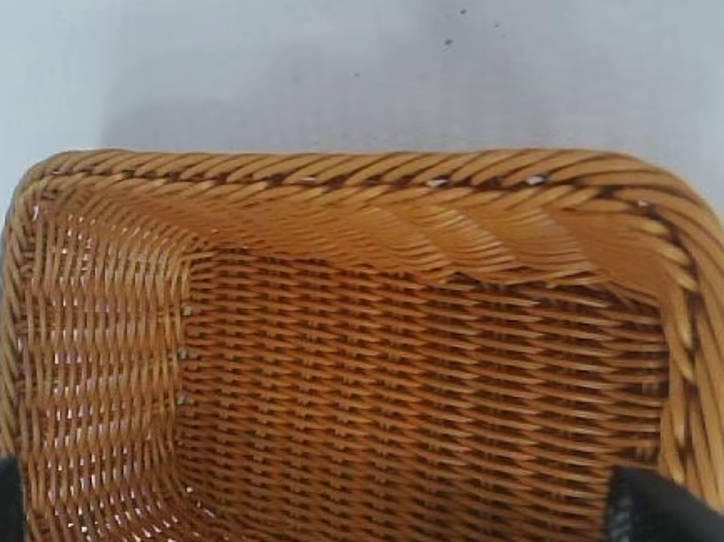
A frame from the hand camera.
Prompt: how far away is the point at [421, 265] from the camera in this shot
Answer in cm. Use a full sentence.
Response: The point at [421, 265] appears at a camera distance of 30.1 centimetres.

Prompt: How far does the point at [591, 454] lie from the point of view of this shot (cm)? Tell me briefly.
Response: The point at [591, 454] is at a depth of 28.5 centimetres.

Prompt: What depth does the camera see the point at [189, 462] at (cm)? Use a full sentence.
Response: The z-distance from the camera to the point at [189, 462] is 38.2 centimetres.

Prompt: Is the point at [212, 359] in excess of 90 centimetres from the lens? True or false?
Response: False

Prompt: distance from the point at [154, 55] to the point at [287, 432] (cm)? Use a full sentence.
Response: The distance from the point at [154, 55] to the point at [287, 432] is 19.4 centimetres.

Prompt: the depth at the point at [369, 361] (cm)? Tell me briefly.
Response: The scene depth at the point at [369, 361] is 32.9 centimetres.

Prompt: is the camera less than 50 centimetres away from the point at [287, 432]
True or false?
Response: True

